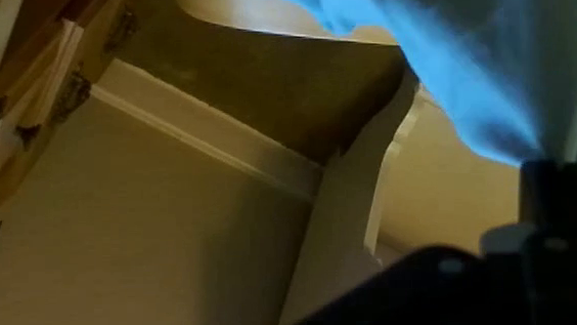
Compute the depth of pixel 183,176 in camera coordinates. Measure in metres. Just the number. 1.263
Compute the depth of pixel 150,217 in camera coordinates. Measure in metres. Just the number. 1.185
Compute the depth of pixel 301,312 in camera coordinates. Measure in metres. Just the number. 1.090
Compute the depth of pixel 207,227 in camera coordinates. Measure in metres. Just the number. 1.225
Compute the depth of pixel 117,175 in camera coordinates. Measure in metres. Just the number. 1.201
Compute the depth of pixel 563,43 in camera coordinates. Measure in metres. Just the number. 0.154
